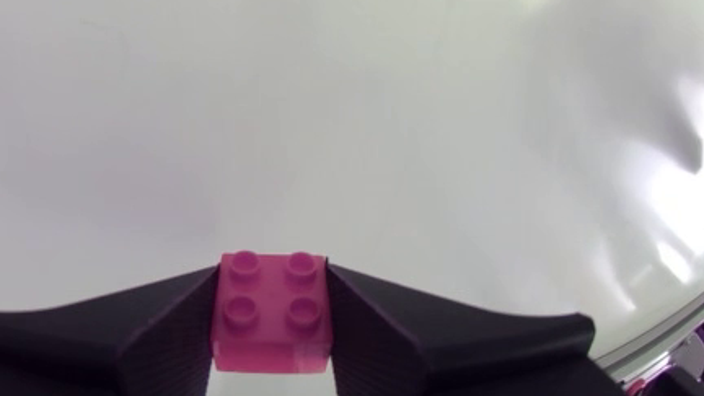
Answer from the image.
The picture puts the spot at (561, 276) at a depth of 21.0 cm.
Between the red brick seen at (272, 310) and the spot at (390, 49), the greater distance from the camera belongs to the spot at (390, 49).
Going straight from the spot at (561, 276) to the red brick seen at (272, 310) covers 19.9 cm.
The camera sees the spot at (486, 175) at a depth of 16.3 cm.
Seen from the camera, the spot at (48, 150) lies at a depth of 12.0 cm.
